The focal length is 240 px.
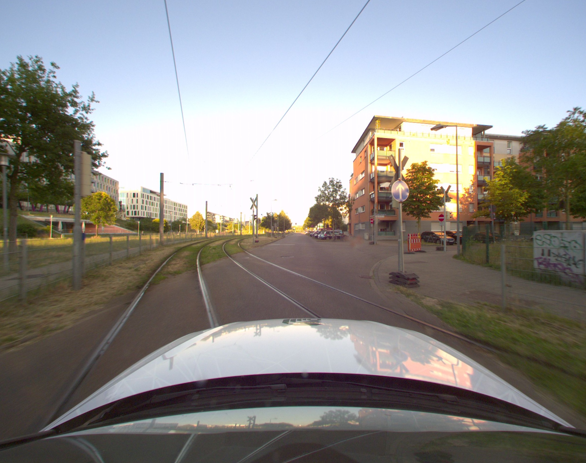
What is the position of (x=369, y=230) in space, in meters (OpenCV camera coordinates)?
(11.41, -0.24, 34.75)

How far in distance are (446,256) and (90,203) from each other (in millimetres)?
58199

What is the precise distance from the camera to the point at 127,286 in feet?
21.3

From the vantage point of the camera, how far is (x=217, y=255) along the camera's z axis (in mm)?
13496

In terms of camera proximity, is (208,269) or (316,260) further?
(316,260)

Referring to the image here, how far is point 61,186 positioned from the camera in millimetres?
14920

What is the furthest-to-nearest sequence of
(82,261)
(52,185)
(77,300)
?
(52,185), (82,261), (77,300)

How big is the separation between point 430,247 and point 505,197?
18.0m

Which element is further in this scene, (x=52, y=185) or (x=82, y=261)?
(x=52, y=185)

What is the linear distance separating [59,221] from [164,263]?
75696 millimetres

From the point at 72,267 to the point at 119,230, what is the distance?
90.6 m

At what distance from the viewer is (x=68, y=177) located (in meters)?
16.3

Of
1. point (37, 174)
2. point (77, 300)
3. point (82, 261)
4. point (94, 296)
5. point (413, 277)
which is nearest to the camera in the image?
point (77, 300)

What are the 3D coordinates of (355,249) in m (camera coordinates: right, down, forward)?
(5.12, 1.41, 19.26)

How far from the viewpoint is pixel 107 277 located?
7.49m

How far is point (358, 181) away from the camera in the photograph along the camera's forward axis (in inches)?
1630

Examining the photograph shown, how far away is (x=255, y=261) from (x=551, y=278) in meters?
10.2

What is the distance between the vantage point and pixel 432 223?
3335cm

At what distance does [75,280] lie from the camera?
6681mm

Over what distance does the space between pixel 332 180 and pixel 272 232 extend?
23057 mm

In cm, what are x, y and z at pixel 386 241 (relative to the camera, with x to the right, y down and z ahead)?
(1184, 123, 2962)

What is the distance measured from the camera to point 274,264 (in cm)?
1074

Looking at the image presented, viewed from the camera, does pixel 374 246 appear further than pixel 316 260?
Yes
